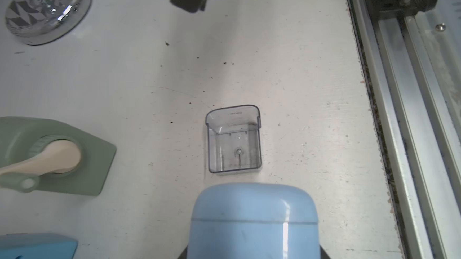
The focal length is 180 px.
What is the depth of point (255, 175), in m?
0.186
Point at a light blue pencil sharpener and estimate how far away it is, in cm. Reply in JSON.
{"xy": [253, 246], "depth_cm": 6.1}
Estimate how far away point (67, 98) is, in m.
0.258
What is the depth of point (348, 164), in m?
0.179
